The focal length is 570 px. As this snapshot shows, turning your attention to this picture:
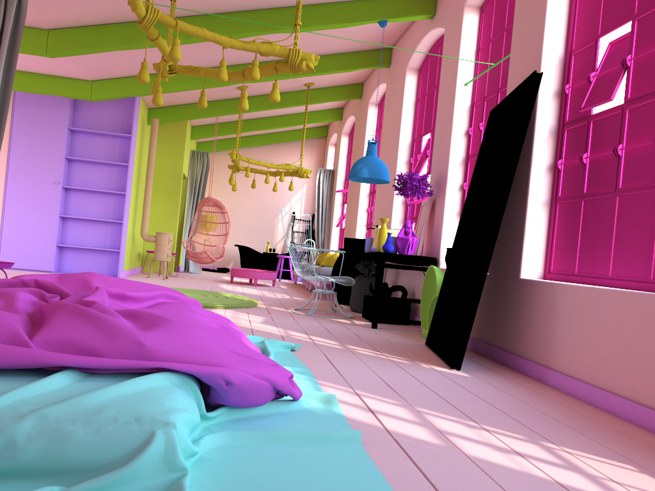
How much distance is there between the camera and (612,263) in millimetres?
3696

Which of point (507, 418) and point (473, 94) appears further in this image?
point (473, 94)

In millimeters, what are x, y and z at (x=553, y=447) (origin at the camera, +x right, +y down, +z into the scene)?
(991, 856, 2487)

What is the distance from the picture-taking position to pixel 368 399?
9.87 feet

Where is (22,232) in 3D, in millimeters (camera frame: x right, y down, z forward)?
(-4801, -310, 8935)

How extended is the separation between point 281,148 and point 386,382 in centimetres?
1223

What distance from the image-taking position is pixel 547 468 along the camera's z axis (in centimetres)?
221

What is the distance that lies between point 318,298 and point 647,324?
6369mm

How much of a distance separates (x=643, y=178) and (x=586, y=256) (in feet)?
2.29

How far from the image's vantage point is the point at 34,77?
26.9 feet

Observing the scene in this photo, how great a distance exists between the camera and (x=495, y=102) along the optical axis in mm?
5654

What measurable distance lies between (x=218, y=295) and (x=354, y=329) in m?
2.50

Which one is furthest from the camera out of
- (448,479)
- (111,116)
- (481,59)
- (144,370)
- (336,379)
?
(111,116)

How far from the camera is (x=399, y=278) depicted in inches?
296

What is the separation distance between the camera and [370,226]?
10.3 m

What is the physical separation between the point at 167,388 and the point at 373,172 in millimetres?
5105

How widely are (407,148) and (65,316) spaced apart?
21.9 feet

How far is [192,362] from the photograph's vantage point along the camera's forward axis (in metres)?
2.19

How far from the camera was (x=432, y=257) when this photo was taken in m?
6.12

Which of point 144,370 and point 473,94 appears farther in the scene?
point 473,94

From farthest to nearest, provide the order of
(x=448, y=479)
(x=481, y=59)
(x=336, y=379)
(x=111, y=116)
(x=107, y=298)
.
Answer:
(x=111, y=116) > (x=481, y=59) > (x=336, y=379) > (x=107, y=298) > (x=448, y=479)

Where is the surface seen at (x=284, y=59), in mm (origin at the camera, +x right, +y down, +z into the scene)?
(-670, -2985, 8803)

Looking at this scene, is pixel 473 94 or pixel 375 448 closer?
pixel 375 448
